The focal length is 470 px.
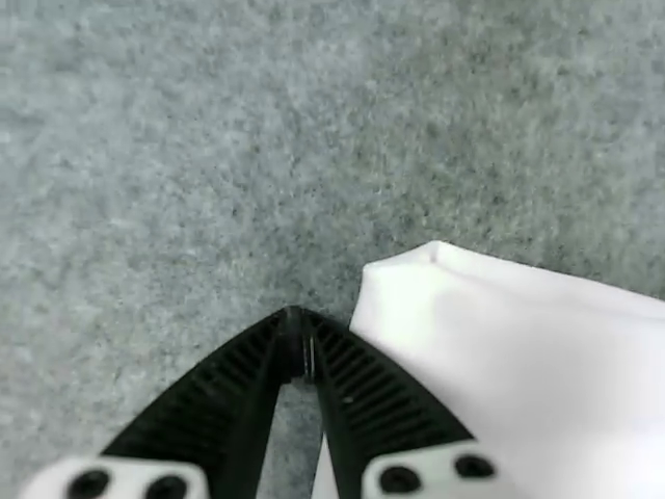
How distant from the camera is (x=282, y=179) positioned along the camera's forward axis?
0.402ft

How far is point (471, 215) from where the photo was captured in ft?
0.416

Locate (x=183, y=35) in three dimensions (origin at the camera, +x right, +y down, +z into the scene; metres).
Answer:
(-0.034, -0.052, 0.119)

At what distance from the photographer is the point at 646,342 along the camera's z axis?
0.125 meters

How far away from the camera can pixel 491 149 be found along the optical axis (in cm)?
12.6

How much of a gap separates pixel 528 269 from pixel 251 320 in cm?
7.4

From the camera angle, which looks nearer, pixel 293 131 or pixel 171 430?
pixel 171 430

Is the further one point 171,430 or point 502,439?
point 502,439

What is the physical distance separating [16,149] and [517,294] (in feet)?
0.435

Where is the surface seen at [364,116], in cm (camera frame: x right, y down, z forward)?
(1.1, -3.3, 12.2)

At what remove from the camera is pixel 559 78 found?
12.6 cm

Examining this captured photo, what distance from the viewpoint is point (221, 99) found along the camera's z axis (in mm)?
121

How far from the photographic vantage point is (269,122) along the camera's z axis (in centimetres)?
12.1

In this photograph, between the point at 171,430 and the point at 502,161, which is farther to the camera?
the point at 502,161

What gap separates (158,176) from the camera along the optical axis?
12.2 centimetres

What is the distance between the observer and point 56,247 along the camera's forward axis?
0.395 feet

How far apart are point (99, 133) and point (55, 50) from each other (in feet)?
0.075

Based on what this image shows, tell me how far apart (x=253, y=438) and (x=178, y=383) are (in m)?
0.019

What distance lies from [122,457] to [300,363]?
4.9cm

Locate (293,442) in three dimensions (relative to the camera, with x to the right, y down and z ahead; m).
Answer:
(-0.007, 0.054, 0.128)

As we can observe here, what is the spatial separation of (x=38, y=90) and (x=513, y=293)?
0.430ft
